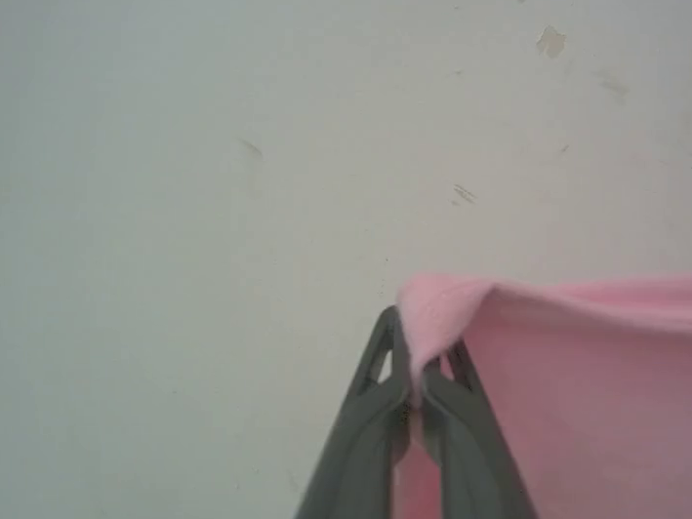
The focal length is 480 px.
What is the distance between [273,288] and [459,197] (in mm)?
125

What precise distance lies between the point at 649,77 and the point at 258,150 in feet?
0.791

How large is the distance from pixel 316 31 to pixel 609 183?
7.93 inches

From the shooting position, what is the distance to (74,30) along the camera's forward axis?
33.1cm

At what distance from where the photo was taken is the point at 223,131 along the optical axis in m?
0.302

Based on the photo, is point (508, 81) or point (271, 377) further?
point (271, 377)

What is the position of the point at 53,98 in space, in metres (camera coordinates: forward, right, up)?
(0.330, -0.183, 0.103)

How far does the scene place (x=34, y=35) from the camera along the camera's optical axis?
13.09 inches

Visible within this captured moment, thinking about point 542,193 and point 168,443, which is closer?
point 542,193

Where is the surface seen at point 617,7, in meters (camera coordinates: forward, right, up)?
(0.259, 0.161, 0.153)

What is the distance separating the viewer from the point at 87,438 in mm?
334

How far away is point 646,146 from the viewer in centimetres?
26.8

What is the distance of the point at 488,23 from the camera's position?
271 mm

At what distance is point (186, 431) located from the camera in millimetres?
326

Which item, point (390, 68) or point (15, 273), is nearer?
point (390, 68)

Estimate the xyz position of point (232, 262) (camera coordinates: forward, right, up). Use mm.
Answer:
(300, -65, -2)

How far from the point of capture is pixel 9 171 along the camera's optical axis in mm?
330

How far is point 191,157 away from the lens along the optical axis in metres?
0.302

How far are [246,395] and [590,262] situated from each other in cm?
23.2

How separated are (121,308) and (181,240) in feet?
0.185

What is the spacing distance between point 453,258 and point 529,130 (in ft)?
0.298
